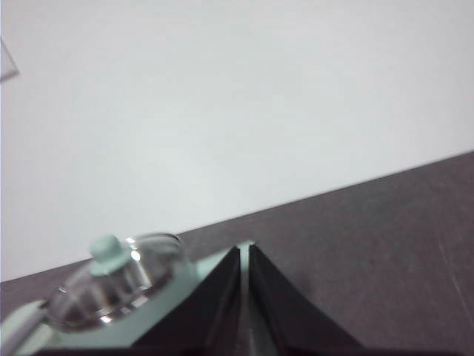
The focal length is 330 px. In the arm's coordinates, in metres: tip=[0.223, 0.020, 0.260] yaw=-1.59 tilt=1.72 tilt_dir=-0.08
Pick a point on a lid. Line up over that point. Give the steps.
Lid: at (126, 272)
Going straight down, the gripper lands: below the image
Gap right in the image: about -0.167 m
Gap up in the image: about 0.232 m
Image right, in the arm's axes = (cos(yaw), sin(yaw)) = (cos(-1.59), sin(-1.59)) = (-0.019, -1.000)
Image up, in the arm's axes = (-sin(yaw), cos(yaw)) = (1.000, -0.019)
Move = gap right * image right + gap up * image up = -0.167 * (-0.019, -1.000) + 0.232 * (1.000, -0.019) = (0.235, 0.163) m
Target = tip + move = (0.223, 0.020) + (0.235, 0.163) = (0.458, 0.183) m
Distance to move = sqrt(0.235^2 + 0.163^2) = 0.286 m
Already lined up (within 0.02 m)? 0.286 >= 0.02, so no
